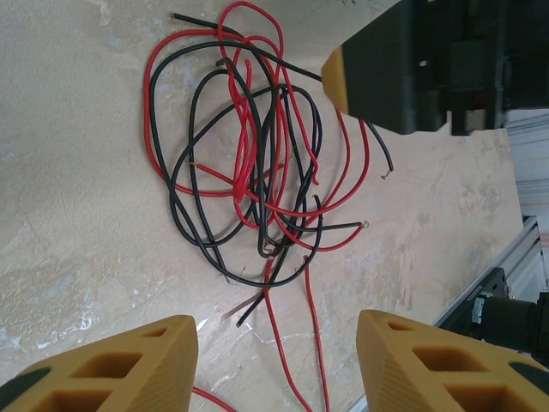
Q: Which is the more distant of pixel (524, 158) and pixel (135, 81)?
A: My answer is pixel (524, 158).
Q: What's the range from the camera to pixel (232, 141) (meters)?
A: Pixel (232, 141) sits about 0.246 m away.
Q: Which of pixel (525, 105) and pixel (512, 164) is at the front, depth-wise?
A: Looks like pixel (525, 105).
